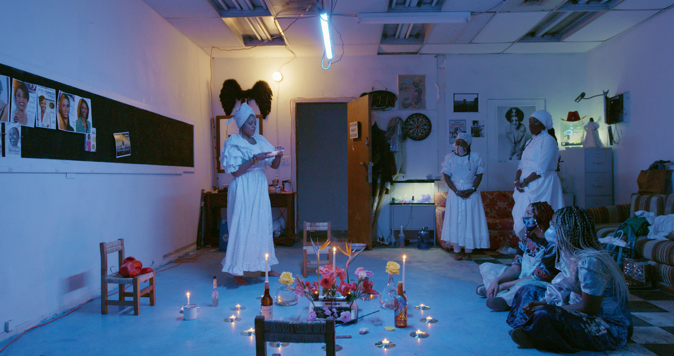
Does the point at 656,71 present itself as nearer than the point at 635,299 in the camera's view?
No

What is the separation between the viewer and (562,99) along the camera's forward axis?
685 centimetres

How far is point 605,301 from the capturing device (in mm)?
2434

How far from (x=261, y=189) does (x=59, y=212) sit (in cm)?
174

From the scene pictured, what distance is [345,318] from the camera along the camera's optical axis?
111 inches

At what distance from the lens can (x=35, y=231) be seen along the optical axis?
3062 mm

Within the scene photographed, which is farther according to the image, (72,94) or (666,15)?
(666,15)

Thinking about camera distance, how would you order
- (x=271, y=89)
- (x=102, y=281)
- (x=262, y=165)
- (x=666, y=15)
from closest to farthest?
(x=102, y=281) → (x=262, y=165) → (x=666, y=15) → (x=271, y=89)

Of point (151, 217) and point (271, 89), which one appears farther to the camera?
point (271, 89)

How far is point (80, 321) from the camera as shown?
3.14m

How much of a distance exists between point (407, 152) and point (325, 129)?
236cm

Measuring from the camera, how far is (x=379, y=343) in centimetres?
264

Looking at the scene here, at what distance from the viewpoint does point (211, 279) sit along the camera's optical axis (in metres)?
4.38

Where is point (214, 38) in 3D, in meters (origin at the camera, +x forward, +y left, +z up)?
(6.04, 1.86, 2.12)

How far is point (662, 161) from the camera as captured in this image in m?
5.09

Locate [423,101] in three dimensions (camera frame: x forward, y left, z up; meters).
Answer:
(6.89, -1.50, 1.33)

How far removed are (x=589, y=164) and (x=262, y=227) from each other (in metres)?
5.13

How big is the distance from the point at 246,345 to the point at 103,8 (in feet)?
11.4

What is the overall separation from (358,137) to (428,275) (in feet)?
8.48

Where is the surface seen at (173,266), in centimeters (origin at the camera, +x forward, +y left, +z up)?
(500, 206, -111)

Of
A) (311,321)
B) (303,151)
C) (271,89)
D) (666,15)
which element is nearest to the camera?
(311,321)

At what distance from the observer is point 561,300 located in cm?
260

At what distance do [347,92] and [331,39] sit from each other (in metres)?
1.33
